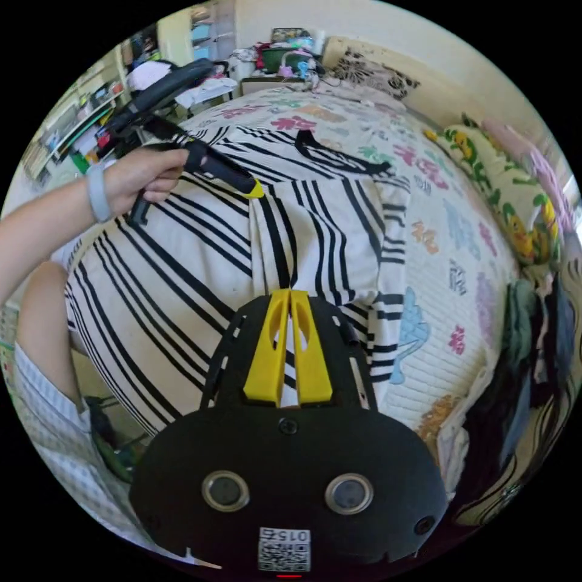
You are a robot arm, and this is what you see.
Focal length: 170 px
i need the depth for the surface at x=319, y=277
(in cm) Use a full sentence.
From where the picture was taken, the surface at x=319, y=277 is about 21 cm away.
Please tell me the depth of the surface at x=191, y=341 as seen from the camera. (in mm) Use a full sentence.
The depth of the surface at x=191, y=341 is 190 mm.
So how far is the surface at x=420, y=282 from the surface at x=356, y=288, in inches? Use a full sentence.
Between the surface at x=420, y=282 and the surface at x=356, y=288, the distance is 5 in.
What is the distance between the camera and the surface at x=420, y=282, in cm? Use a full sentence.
From the lens, the surface at x=420, y=282 is about 23 cm away.
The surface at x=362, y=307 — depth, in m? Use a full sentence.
The distance between the lens and the surface at x=362, y=307 is 0.21 m.
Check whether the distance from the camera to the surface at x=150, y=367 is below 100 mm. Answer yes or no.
no
